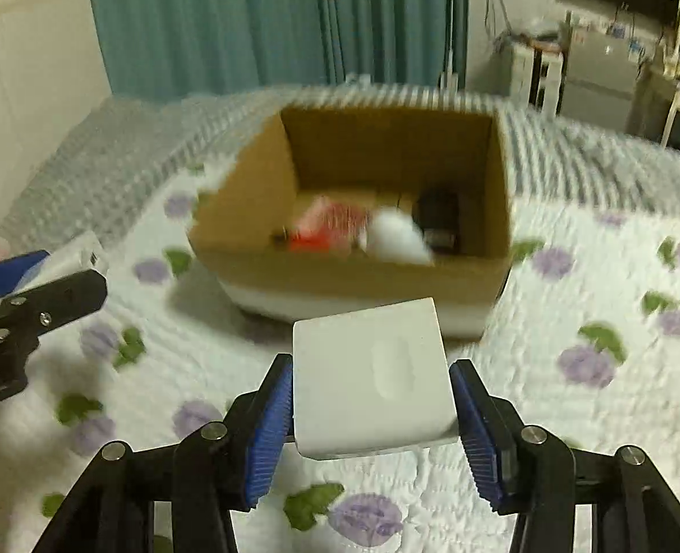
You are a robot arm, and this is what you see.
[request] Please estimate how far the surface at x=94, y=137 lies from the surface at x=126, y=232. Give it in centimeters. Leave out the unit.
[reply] 47.4
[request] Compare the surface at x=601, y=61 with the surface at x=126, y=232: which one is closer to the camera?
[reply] surface at x=126, y=232
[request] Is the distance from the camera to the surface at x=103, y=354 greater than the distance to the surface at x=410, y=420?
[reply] Yes
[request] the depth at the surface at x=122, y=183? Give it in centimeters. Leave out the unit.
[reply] 41.7
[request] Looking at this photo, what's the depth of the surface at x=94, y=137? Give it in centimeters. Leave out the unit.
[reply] 62.2
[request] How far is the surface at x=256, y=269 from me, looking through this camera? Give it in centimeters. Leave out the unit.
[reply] 24.0
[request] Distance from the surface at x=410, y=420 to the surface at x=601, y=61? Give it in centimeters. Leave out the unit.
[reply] 195.5
